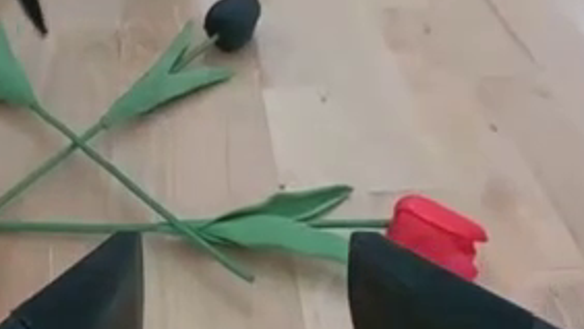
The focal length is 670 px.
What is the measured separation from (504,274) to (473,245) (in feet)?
0.066

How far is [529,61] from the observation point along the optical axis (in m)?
0.478

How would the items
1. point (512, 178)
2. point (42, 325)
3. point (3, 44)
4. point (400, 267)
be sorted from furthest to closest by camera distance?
1. point (3, 44)
2. point (512, 178)
3. point (400, 267)
4. point (42, 325)

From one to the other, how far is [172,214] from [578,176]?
0.223 m

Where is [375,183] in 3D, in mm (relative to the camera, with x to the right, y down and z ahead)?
(44, 10, 378)

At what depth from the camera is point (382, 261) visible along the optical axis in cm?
9.7

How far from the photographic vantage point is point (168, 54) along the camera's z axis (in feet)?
1.450

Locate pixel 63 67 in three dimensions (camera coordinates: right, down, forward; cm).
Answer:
(-15.7, -6.7, 44.1)

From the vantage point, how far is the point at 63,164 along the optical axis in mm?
370

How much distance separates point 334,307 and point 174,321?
0.240 ft

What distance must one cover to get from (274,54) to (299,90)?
44 mm

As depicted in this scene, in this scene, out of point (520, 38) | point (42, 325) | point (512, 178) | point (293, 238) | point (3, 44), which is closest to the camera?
point (42, 325)

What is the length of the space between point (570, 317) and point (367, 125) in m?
0.152

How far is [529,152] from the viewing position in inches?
16.04

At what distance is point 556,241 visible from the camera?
35.7 cm

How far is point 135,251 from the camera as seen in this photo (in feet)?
0.318

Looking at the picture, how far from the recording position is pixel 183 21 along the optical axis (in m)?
0.493

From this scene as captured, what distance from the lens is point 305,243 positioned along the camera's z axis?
32.3cm

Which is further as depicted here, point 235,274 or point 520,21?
point 520,21

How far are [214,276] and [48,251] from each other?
0.277ft

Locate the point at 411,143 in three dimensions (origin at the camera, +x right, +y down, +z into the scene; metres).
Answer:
(0.067, -0.012, 0.406)

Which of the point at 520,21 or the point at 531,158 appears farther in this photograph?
the point at 520,21

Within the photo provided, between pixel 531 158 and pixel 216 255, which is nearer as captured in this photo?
pixel 216 255
